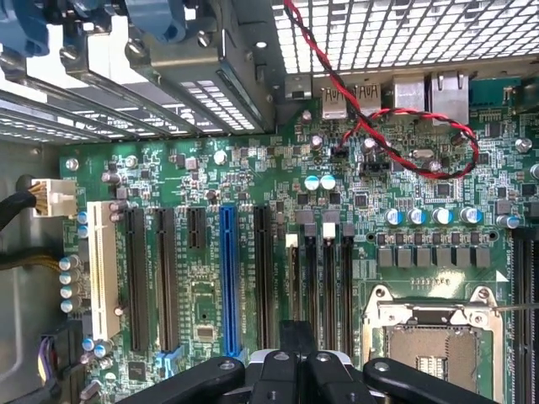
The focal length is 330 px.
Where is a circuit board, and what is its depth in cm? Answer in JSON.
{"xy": [208, 191], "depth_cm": 20.3}
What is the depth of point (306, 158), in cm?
19.8
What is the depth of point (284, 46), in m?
0.130
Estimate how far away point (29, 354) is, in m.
0.200
